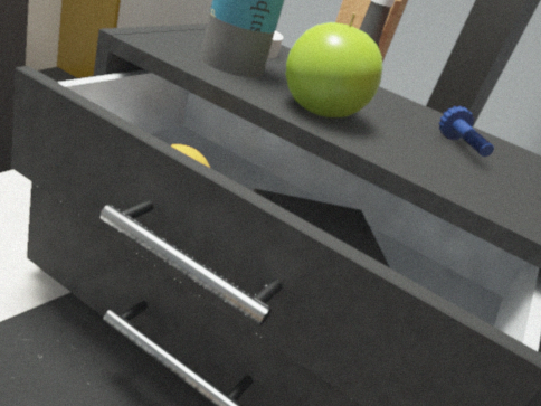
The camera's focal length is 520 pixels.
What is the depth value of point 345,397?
34.6 cm
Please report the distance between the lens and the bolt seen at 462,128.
45.6 cm
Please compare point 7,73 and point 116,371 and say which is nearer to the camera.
point 116,371
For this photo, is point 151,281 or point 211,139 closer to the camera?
point 151,281
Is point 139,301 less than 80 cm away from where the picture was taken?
yes
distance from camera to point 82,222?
42.8 cm
